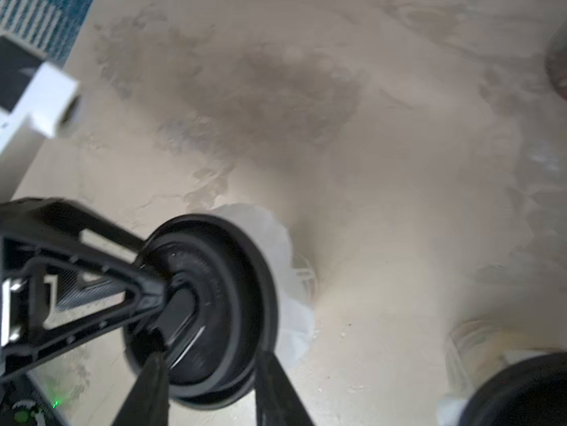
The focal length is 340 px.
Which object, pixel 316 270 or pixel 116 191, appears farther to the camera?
pixel 116 191

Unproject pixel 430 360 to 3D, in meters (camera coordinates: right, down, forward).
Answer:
(0.109, 0.105, 0.310)

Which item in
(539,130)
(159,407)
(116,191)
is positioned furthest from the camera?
(116,191)

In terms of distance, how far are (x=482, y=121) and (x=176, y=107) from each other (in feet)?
0.995

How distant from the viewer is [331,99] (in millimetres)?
348

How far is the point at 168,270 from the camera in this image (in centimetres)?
17.4

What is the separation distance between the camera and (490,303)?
0.996 feet

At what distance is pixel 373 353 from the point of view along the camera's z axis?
32.1 centimetres

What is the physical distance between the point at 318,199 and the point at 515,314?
161 mm

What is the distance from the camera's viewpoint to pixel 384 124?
334 mm

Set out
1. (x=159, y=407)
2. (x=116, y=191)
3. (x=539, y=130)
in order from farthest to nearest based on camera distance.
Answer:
(x=116, y=191) > (x=539, y=130) > (x=159, y=407)

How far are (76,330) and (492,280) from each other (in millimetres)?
293

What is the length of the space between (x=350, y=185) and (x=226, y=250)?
0.194 meters

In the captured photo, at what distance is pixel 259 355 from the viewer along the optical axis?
0.318 feet

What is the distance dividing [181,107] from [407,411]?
1.148 ft

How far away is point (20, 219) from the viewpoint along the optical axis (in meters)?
0.141

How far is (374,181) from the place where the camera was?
0.332 m

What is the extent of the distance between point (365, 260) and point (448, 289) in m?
0.061

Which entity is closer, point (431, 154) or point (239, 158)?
point (431, 154)

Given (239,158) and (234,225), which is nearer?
(234,225)

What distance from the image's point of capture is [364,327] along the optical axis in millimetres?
324

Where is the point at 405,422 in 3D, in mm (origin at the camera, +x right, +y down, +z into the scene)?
(90, 151, 311)

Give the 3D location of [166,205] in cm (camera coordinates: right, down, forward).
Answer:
(-13.9, -0.8, 38.8)
